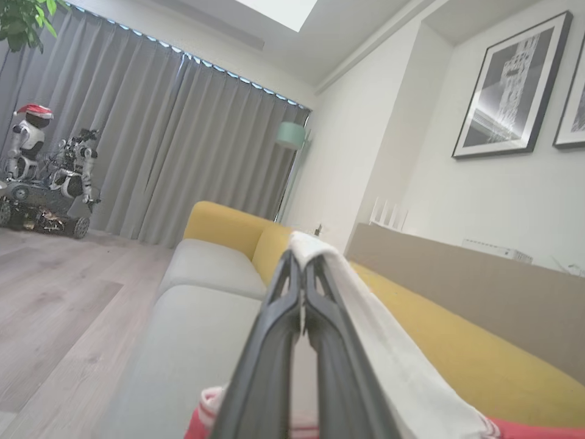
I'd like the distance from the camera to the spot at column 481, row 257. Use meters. Approximately 0.95 m
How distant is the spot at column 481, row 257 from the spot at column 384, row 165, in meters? Approximately 0.97 m
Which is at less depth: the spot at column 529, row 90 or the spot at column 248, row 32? The spot at column 529, row 90
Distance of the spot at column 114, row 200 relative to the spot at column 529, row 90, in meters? Approximately 3.50 m
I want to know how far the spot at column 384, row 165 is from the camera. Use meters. Approximately 1.81 m
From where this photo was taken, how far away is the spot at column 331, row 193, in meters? Approximately 2.26 m
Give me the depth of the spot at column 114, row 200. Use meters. Approximately 3.17 m
